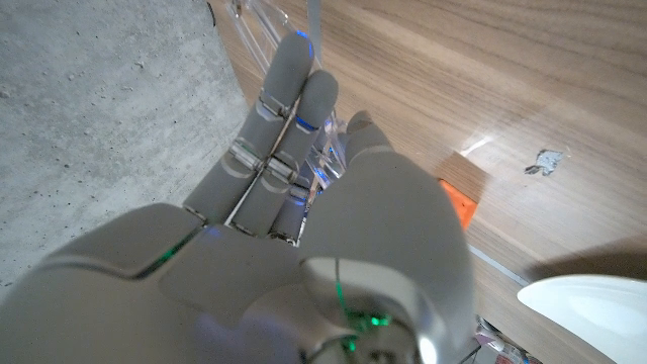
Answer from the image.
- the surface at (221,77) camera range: 46.3cm.
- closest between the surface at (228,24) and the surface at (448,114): The surface at (448,114).
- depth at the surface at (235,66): 45.1cm.
